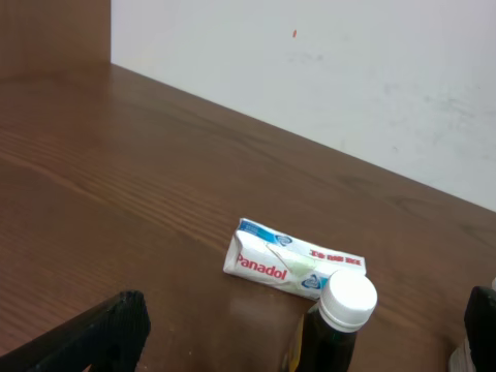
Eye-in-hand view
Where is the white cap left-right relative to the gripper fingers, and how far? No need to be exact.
right: 0.03 metres
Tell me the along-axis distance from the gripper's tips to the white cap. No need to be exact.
0.07 metres
